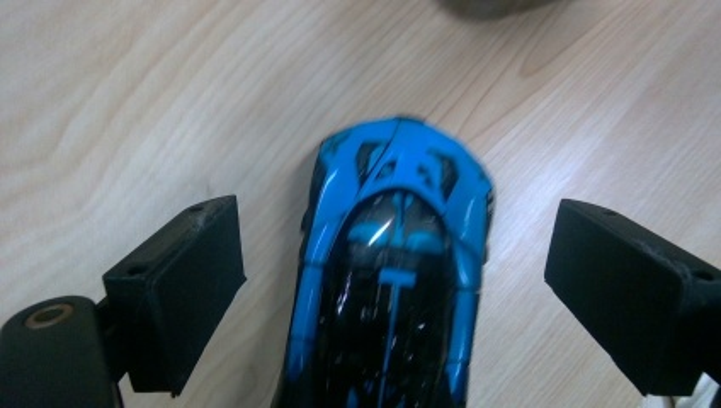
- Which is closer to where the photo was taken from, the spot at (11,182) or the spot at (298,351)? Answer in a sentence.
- In the comparison between the spot at (11,182) and the spot at (298,351), the closer to the camera is the spot at (298,351).
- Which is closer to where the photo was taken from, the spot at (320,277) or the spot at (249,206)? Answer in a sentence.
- In the comparison between the spot at (320,277) and the spot at (249,206), the closer to the camera is the spot at (320,277).
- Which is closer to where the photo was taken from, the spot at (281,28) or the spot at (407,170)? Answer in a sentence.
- In the comparison between the spot at (281,28) and the spot at (407,170), the closer to the camera is the spot at (407,170).
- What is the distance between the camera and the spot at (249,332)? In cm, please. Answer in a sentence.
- Looking through the camera, the spot at (249,332) is about 14.5 cm away.
